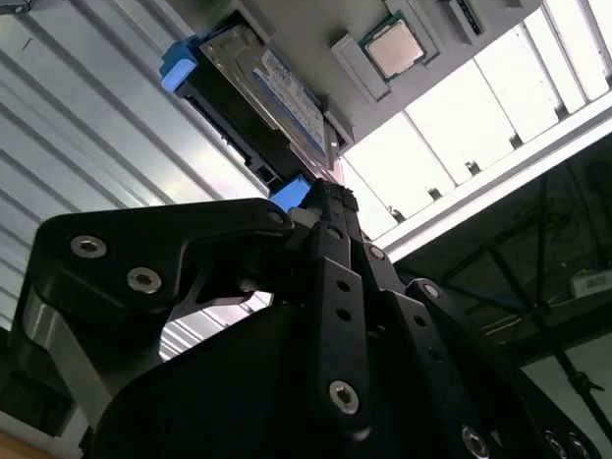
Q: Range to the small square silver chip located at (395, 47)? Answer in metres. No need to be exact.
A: 0.28 metres
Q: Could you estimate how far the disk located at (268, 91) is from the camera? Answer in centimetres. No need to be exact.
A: 20 centimetres
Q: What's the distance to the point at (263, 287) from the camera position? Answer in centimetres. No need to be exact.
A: 11 centimetres
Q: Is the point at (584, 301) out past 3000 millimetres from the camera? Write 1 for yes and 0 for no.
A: 0
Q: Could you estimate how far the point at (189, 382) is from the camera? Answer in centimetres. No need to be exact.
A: 6 centimetres
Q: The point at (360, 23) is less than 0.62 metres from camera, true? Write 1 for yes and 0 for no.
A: 1
